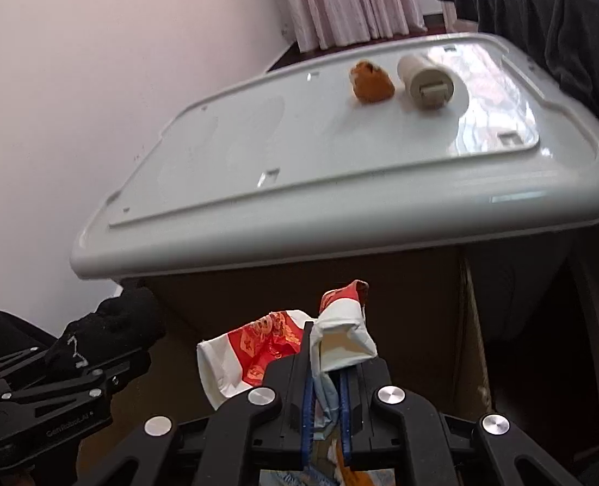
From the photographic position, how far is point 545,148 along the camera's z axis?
21.5 cm

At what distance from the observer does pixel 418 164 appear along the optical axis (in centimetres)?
25.2

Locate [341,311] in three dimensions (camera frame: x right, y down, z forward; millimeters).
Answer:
(12, 20, 97)

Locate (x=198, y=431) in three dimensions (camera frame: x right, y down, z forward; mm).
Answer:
(-25, 45, 68)

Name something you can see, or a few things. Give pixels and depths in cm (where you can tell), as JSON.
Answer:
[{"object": "white lid", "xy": [325, 199], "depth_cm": 26.5}, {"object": "pale wall", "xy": [25, 90]}, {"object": "cardboard box", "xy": [477, 362], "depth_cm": 19.3}]

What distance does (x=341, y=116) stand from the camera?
36.5 cm

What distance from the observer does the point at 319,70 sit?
51.4 cm

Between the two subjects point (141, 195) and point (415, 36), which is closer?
point (141, 195)

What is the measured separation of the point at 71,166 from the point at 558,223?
2.894 ft

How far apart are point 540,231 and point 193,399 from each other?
452 mm

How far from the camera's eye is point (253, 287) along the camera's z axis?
0.328 m

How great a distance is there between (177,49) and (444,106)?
41.56 inches

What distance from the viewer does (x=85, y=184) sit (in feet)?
2.273

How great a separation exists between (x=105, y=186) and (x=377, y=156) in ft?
2.452

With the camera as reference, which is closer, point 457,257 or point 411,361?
point 457,257

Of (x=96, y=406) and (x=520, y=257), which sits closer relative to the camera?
(x=96, y=406)

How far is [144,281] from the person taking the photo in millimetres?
372

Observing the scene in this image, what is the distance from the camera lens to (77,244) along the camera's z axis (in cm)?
39.6
